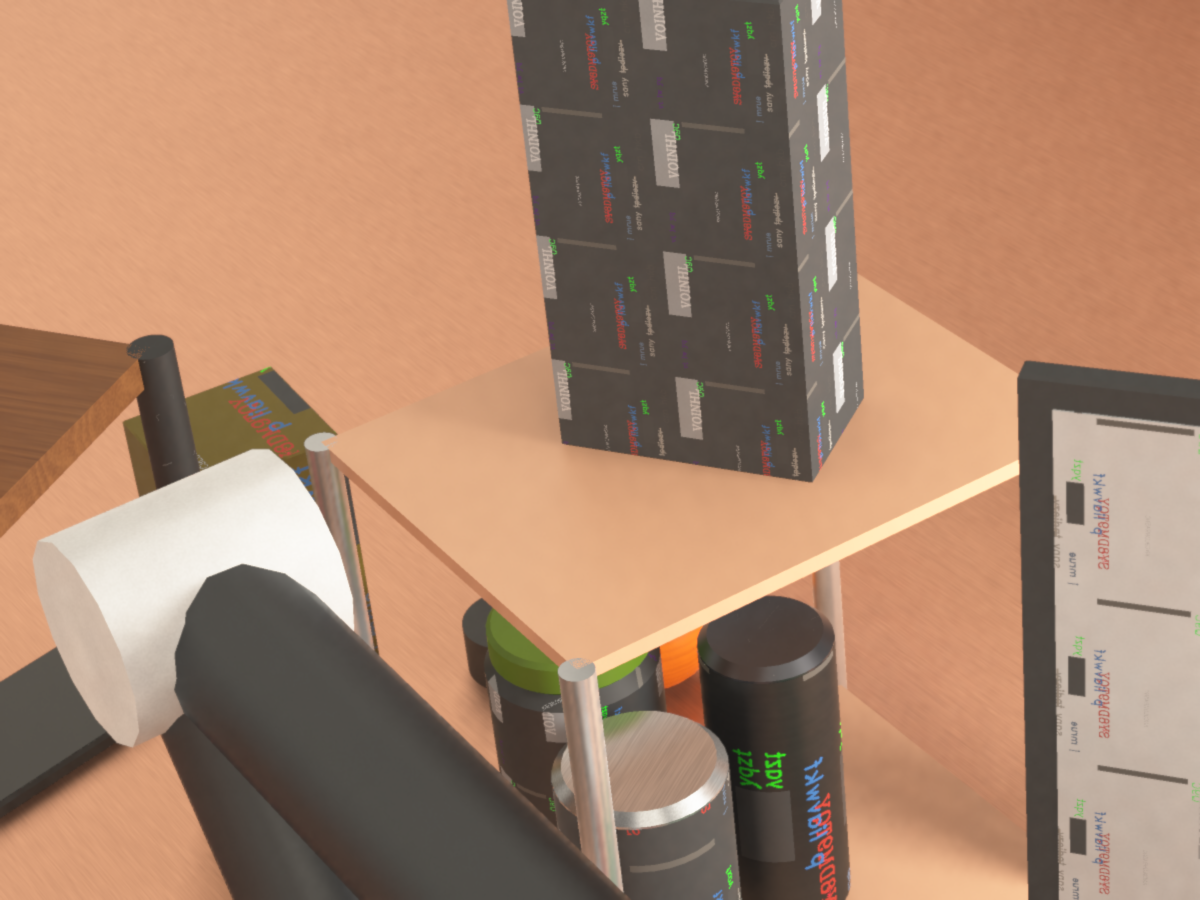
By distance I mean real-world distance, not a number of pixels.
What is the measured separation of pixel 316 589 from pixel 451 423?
0.868ft

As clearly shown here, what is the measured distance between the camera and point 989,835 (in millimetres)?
1218

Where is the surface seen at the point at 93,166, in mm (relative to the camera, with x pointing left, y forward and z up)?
(312, 1814, 175)

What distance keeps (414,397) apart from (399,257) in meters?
0.152

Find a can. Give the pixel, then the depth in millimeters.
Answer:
[780, 746], 1126 millimeters

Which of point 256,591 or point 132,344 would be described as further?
point 132,344

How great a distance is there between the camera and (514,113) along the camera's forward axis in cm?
181.9

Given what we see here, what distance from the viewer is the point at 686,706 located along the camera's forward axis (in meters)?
1.318

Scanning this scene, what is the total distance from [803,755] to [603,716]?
7.9cm

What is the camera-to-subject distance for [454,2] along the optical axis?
1962 mm

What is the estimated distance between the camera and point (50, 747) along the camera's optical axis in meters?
1.324

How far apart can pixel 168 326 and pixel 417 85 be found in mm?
301

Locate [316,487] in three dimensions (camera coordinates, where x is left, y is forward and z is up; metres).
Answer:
(0.106, 1.105, -0.014)

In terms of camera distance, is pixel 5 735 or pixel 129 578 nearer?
pixel 129 578

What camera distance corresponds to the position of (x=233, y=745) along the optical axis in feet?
2.652

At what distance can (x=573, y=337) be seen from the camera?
41.40 inches

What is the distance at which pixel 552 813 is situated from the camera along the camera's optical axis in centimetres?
114.8

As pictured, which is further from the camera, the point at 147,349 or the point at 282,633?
the point at 147,349
